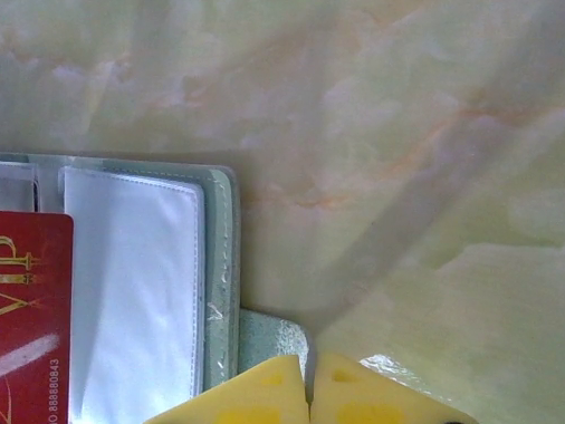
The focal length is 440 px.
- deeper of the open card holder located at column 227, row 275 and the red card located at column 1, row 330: The red card
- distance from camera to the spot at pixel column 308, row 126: 11.4 centimeters
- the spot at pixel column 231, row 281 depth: 12.3 centimeters
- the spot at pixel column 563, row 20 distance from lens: 8.4 centimeters
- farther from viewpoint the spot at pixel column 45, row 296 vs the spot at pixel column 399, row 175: The spot at pixel column 45, row 296
